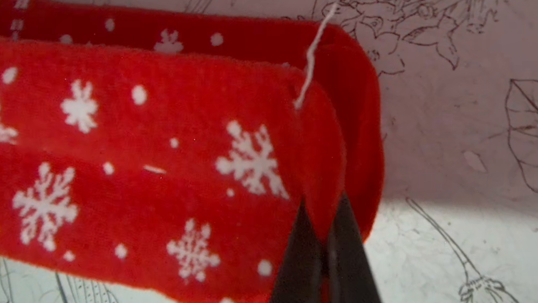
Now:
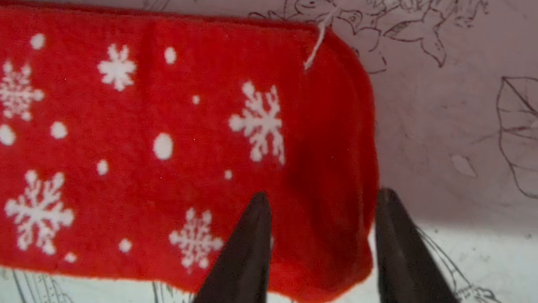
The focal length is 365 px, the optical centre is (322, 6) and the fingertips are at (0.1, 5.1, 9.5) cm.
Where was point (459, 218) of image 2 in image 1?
[470, 211]
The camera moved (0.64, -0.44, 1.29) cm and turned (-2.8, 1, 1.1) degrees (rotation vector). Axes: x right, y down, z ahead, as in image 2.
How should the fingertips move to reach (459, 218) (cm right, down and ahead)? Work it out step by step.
Same point in image 1: (470, 211)
Lens distortion: small
Without the rotation = (470, 211) rotated by (2.8, -1, -1.1) degrees = (463, 184)
Disparity in y = 184 − 218 = -34 px
Pixels from centre = 184 − 6 = 178 px
Depth = (focal length × move down − pixels from centre × move ahead) ÷ disparity = (365 × (-0.44) − 178 × 1.29) ÷ (-34) = (-160.6 − 229.62) ÷ (-34) = -390.22 ÷ (-34) = 11.5 cm
Right of the camera ≈ 4.3 cm
Down from the camera ≈ 6.2 cm
From the fingertips = (right, down, depth) − fingertips = (4.3, 6.2, 11.5) − (0.1, 5.1, 9.5) = (4.2, 1.1, 2.0) cm
Would the fingertips close on that exact spot? no
